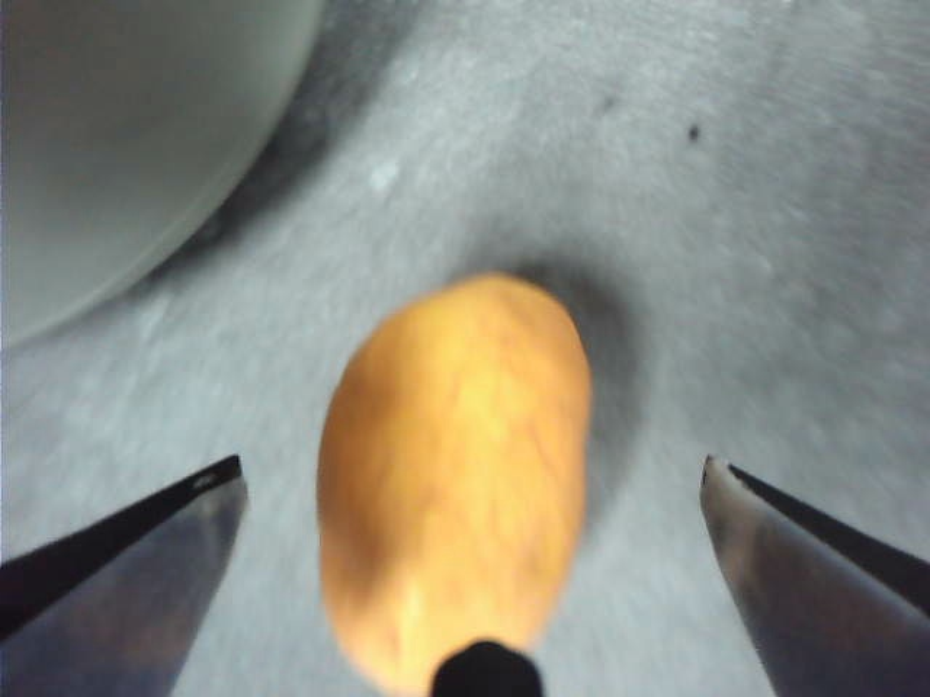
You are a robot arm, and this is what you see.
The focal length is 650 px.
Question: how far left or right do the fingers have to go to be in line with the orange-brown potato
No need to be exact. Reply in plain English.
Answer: With respect to the gripper tips, the lateral displacement of the orange-brown potato is 5 millimetres to the left.

